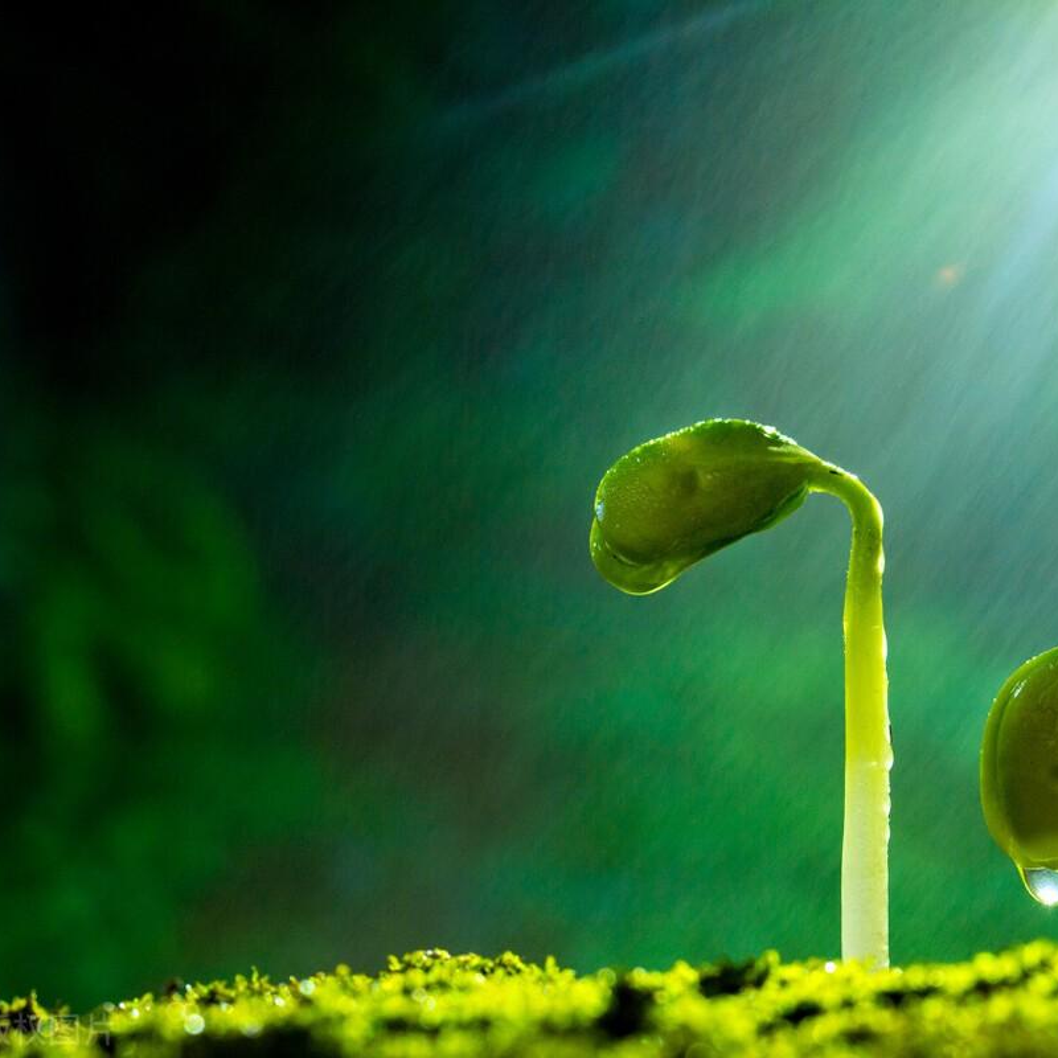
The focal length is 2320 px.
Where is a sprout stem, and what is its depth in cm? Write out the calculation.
Location: (862, 725)
Opposite edges: (848, 474), (872, 963)
Apparent size = √((872 − 848)² + (963 − 474)²) = 490 px
True size ≈ 3.4 cm
Depth = focal length × true size ÷ apparent size = 2320 × 3.4 ÷ 490 = 16.1 cm
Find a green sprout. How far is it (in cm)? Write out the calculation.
Location: (737, 505)
Opposite edges: (685, 429), (885, 962)
Apparent size = √((885 − 685)² + (962 − 429)²) = 569 px
True size ≈ 4.0 cm
Depth = focal length × true size ÷ apparent size = 2320 × 4.0 ÷ 569 = 16.3 cm
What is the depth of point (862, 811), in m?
0.160
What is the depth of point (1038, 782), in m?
0.165
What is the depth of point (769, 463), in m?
0.164
